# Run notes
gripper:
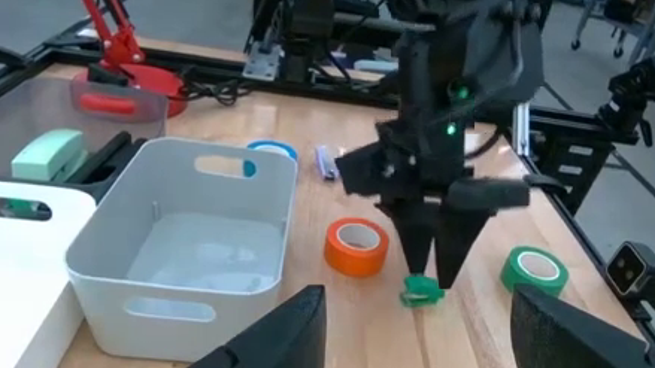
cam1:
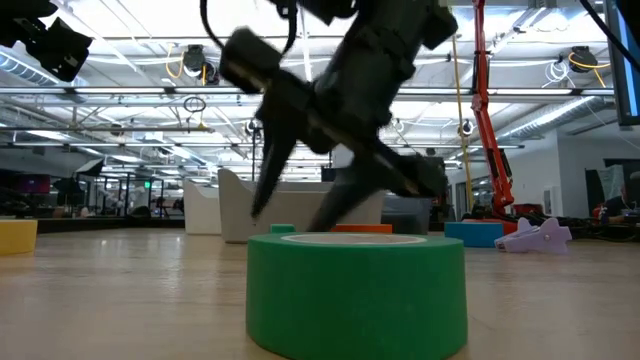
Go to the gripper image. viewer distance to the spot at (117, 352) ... 14 in
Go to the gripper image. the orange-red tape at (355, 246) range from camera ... 19 in
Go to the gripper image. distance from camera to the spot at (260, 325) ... 3 in
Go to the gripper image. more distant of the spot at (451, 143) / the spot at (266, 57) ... the spot at (266, 57)
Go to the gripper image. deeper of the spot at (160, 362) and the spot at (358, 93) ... the spot at (358, 93)
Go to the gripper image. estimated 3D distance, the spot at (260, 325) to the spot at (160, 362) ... 12 in
